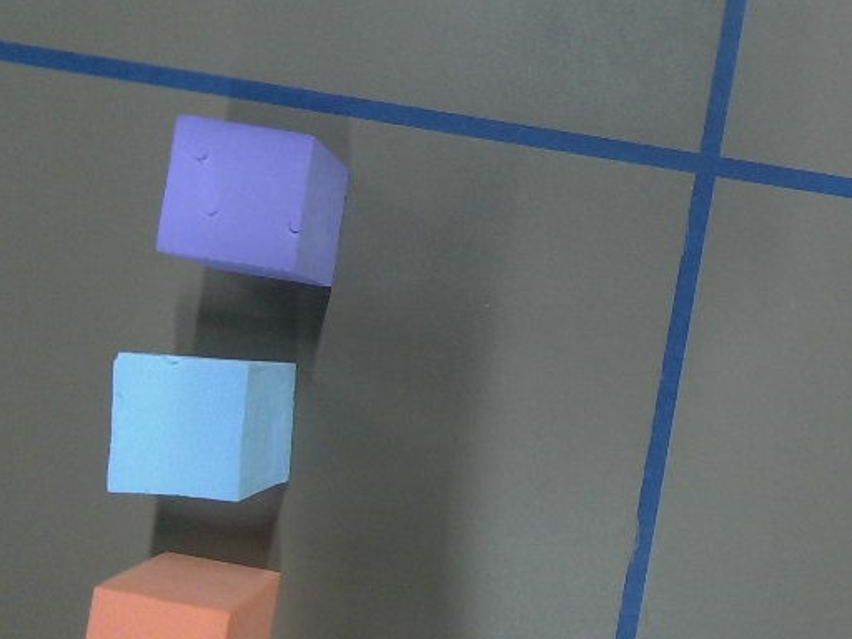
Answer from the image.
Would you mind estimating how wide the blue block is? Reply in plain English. Looks like 0.057m.
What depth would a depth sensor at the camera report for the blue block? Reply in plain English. I'd say 0.311m.
